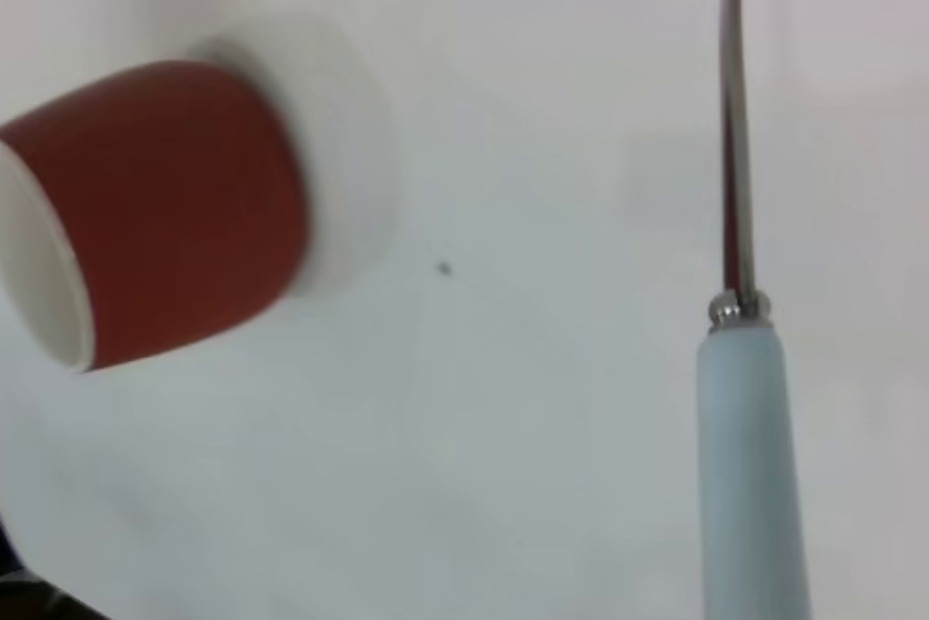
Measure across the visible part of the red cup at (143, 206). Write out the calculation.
Physical span ≈ 8.7 cm
Opposite edges: (102, 81), (189, 342)
Span in the image = √((189 - 102)² + (342 - 81)²) = 275 px
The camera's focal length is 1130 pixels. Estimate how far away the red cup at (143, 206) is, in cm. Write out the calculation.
Depth = focal length · physical span / span in the image = 1130 · 8.7 / 275 = 35.7 cm
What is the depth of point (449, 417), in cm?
37.0
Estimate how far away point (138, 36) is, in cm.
42.6
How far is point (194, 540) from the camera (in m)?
0.61
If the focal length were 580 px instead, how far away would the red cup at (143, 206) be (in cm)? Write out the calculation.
Depth = focal length · physical span / span in the image = 580 · 8.7 / 275 = 18.3 cm
